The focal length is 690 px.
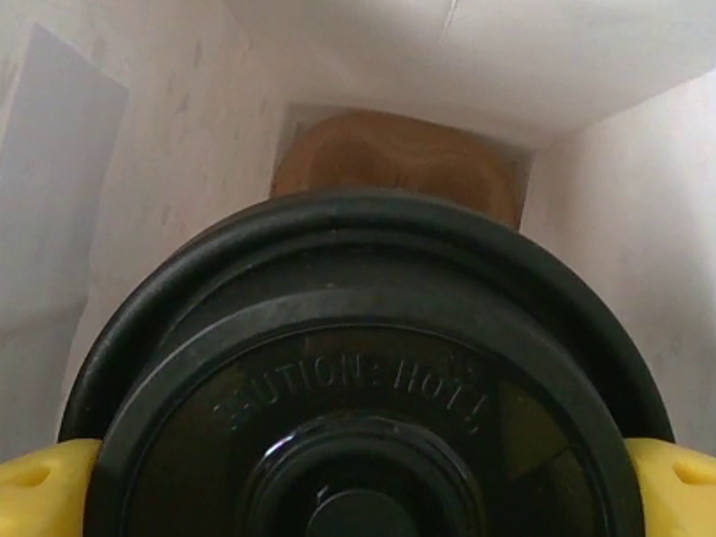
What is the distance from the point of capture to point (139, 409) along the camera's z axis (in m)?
0.078

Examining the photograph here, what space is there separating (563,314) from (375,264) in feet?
0.092

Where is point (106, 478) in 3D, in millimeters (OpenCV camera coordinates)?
(-29, 24, 80)

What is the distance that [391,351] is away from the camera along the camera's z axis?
7.9 cm

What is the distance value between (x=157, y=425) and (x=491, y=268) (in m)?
0.047

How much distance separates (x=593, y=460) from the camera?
0.078 metres

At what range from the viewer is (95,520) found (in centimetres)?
8.6

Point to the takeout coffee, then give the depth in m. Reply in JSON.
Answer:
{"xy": [363, 370], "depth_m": 0.079}

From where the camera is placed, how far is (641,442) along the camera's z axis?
0.091m

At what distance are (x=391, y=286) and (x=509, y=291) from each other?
2.3 centimetres

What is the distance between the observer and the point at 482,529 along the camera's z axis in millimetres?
81

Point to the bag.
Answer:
(306, 0)

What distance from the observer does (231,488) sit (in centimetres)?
8.1

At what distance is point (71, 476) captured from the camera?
0.083m

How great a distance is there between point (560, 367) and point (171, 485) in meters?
0.046

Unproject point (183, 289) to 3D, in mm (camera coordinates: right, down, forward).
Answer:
(-24, 3, 94)
